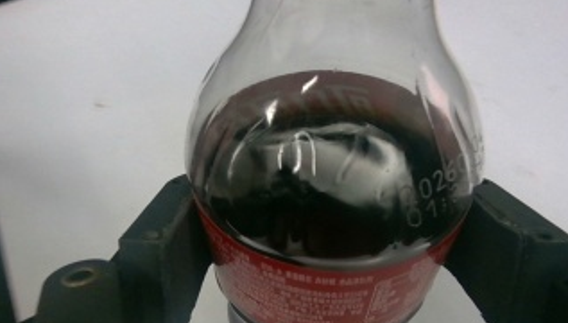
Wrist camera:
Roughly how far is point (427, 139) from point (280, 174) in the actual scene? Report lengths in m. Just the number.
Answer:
0.030
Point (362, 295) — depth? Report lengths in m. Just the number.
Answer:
0.079
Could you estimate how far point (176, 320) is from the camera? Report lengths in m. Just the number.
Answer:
0.081
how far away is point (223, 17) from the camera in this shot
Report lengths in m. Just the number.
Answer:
0.347
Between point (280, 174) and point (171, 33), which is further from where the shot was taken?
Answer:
point (171, 33)
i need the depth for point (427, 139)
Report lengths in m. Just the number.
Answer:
0.078
